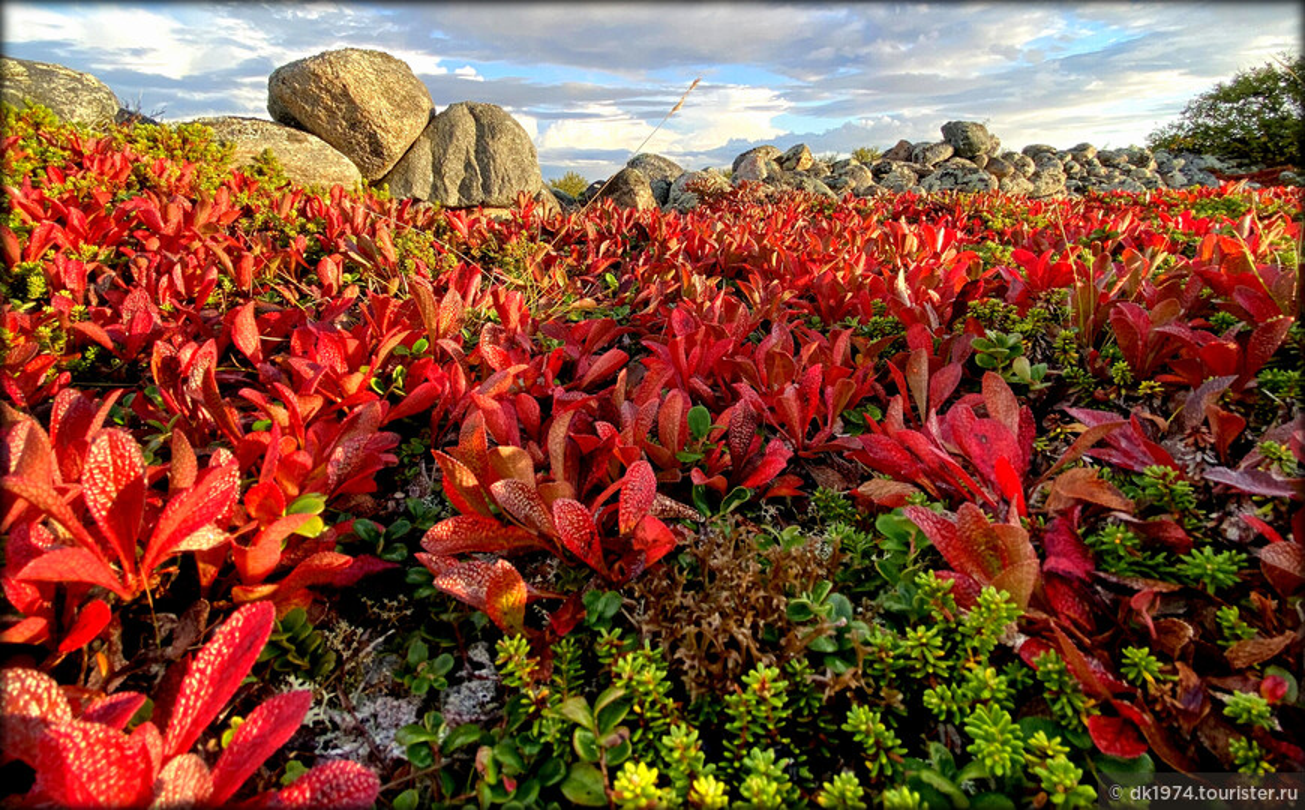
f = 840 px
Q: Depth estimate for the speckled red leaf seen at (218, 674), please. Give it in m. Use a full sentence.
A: In this image, the depth of the speckled red leaf seen at (218, 674) is roughly 0.147 metres.
